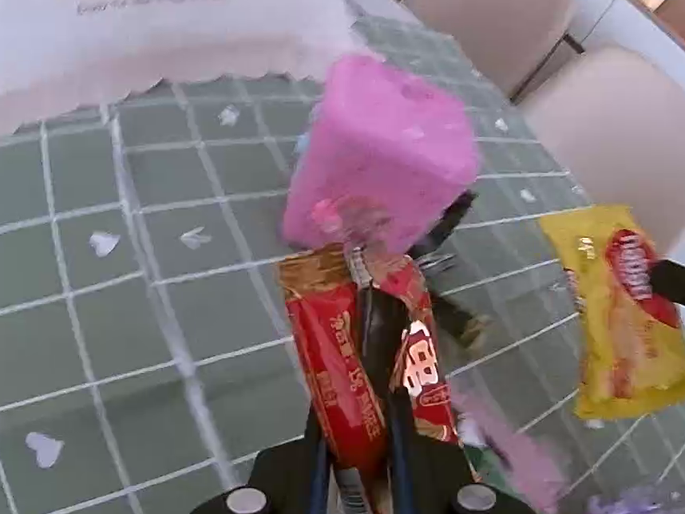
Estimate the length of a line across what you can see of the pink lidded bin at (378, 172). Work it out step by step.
True size ≈ 8.3 cm
Edge pixels: (302, 139), (465, 197)
Apparent size = √((465 - 302)² + (197 - 139)²) = 173 px
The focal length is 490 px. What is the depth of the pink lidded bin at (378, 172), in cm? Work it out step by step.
Distance = focal length · true size / apparent size = 490 · 8.3 / 173 = 23.5 cm
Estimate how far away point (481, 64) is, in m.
0.967
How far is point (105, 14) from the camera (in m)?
0.253
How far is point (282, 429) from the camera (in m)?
0.212
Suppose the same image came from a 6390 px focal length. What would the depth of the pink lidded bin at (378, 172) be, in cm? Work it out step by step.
Distance = focal length · true size / apparent size = 6390 · 8.3 / 173 = 306.6 cm
